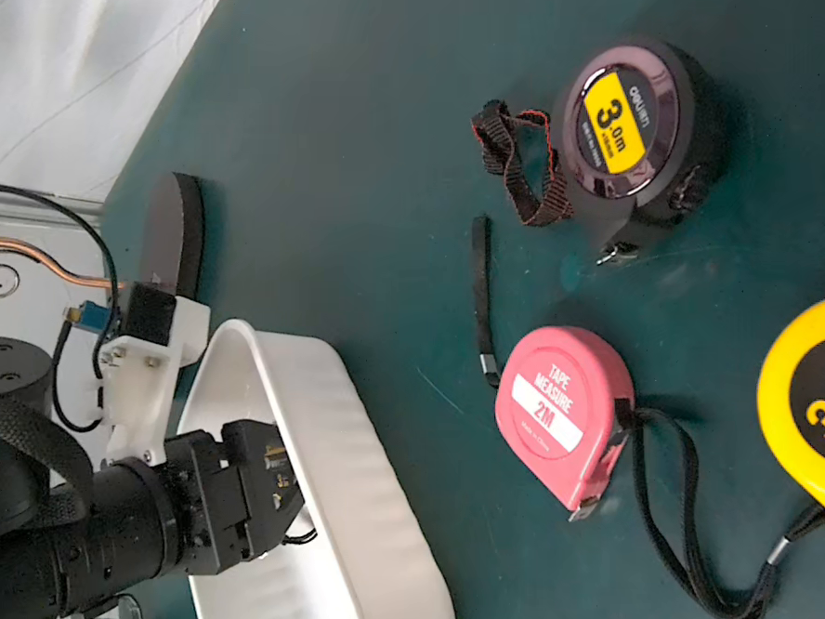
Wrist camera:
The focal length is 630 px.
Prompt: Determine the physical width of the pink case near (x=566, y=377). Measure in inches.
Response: 2.2 in

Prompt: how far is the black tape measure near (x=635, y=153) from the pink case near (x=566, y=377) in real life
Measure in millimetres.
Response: 85 mm

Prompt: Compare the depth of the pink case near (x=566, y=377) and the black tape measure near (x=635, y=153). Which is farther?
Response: the pink case

